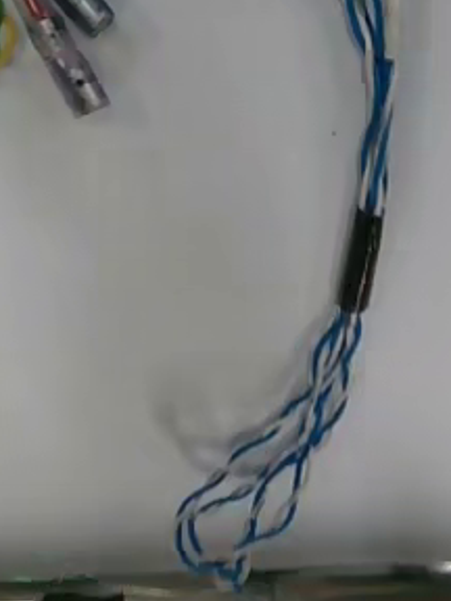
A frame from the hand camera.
Depth estimate for the surface at (x=211, y=21), please. Answer in a sentence.
The surface at (x=211, y=21) sits 129mm from the camera.
The surface at (x=295, y=119) and the surface at (x=26, y=508): which of them is farther from the lens? Answer in a sentence.
Ranking the surface at (x=295, y=119) and the surface at (x=26, y=508) by depth, the farther comes out as the surface at (x=26, y=508).
How much farther away does the surface at (x=426, y=476) sit than the surface at (x=163, y=195)? Answer in a sentence.
The surface at (x=426, y=476) is farther from the camera than the surface at (x=163, y=195) by 24mm.
